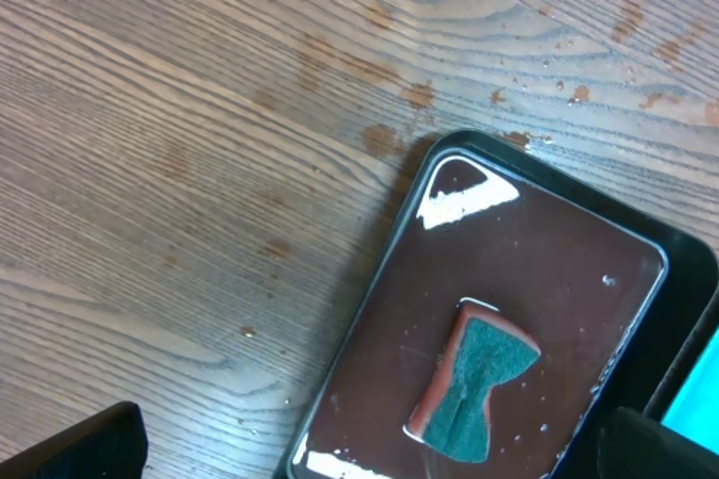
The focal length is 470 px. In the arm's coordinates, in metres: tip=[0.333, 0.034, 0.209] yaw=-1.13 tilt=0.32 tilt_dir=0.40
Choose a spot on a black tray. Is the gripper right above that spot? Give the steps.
Black tray: at (693, 269)
Going straight down, the gripper lands at: (367, 268)
Error right in the image ≈ 0.200 m
Error up in the image ≈ 0.006 m
Image right, in the arm's axes = (cos(yaw), sin(yaw)) = (cos(-1.13), sin(-1.13)) = (0.427, -0.904)
Image up, in the arm's axes = (-sin(yaw), cos(yaw)) = (0.904, 0.427)
Move = error right × image right + error up × image up = 0.200 × (0.427, -0.904) + 0.006 × (0.904, 0.427) = (0.091, -0.178) m
Goal = tip + move = (0.333, 0.034) + (0.091, -0.178) = (0.424, -0.144) m
Distance to move = √(0.091² + (-0.178)²) = 0.200 m
Lined up (within 0.02 m)? 0.200 ≥ 0.02, so no
